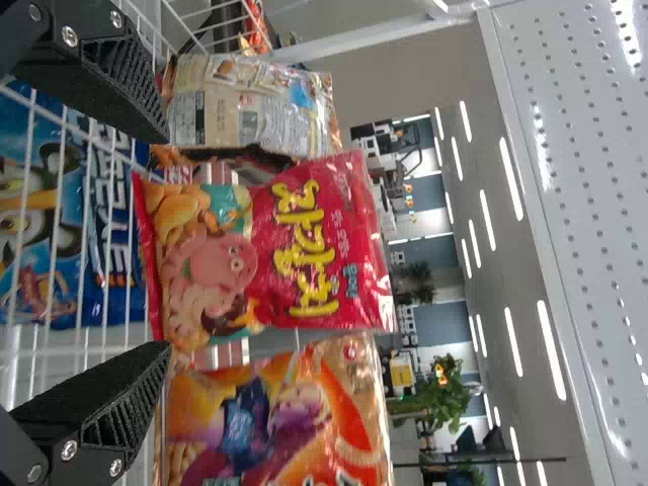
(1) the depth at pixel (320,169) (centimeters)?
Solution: 37.6 cm
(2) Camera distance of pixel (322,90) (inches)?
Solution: 18.7 in
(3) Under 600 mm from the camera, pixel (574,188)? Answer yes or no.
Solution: yes
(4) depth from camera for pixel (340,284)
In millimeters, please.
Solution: 347 mm
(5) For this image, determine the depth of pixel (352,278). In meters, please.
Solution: 0.351 m
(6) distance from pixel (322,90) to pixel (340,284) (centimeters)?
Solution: 25.3 cm
